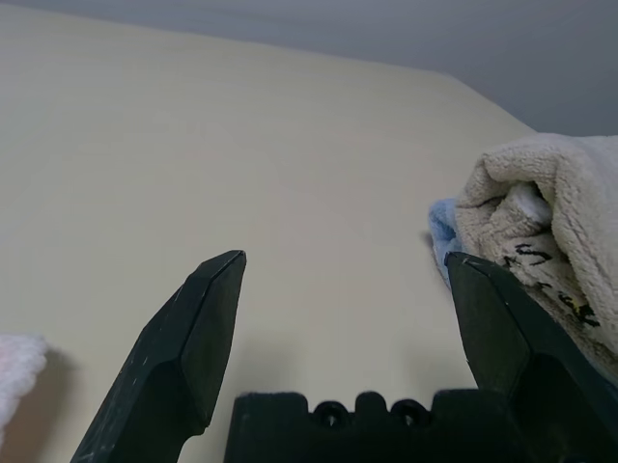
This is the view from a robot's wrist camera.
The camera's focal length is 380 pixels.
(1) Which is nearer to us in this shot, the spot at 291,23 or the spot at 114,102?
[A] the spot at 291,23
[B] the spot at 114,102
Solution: [B] the spot at 114,102
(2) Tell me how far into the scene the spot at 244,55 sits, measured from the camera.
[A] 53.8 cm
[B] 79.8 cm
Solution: [B] 79.8 cm
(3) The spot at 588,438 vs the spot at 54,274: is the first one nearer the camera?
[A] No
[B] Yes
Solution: [B] Yes
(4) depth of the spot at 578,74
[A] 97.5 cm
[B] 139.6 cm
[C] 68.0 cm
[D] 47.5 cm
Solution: [A] 97.5 cm
